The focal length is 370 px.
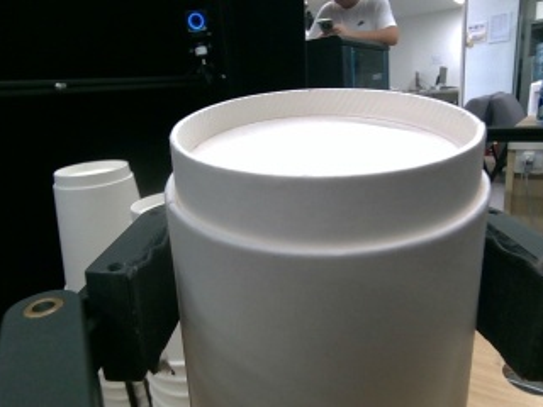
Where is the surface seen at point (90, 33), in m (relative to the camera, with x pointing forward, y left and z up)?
(1.149, 0.552, 0.523)

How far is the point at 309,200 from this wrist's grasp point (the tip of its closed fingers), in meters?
0.061

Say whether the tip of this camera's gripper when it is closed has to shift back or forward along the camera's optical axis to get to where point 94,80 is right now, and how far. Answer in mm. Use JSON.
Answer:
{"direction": "forward", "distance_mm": 1034}

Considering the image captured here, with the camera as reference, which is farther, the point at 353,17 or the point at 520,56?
the point at 520,56

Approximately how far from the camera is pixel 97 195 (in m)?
0.306

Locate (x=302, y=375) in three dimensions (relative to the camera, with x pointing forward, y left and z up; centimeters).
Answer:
(6.1, -0.5, -2.9)

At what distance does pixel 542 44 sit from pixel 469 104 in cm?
163.6

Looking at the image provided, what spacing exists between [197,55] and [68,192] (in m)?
1.227

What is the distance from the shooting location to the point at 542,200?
126.6cm

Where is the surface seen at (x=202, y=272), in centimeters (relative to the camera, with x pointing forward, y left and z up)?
(6.3, 1.2, -1.2)

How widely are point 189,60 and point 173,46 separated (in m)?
0.073

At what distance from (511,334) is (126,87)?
1.337 meters

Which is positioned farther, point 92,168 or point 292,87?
point 292,87

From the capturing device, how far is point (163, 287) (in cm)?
7.9

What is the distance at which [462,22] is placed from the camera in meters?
4.287

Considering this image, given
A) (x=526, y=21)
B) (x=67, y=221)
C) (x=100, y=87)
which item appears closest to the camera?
(x=67, y=221)

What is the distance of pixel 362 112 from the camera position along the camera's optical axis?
9.3cm

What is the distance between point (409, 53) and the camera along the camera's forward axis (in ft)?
15.460

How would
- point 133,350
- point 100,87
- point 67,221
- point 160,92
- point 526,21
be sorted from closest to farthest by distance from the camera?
point 133,350, point 67,221, point 100,87, point 160,92, point 526,21

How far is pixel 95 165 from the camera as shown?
35.0 centimetres

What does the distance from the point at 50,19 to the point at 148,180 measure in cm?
56.8

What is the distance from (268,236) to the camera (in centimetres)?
5.5

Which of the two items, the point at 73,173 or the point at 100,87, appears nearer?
the point at 73,173

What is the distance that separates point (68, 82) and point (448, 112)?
1241mm

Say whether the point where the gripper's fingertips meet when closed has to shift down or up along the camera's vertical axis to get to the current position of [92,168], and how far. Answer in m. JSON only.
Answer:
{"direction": "up", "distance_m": 0.038}

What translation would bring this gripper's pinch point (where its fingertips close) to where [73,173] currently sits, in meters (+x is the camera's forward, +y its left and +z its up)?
(0.202, 0.179, 0.031)

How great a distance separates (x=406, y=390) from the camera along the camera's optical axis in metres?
0.064
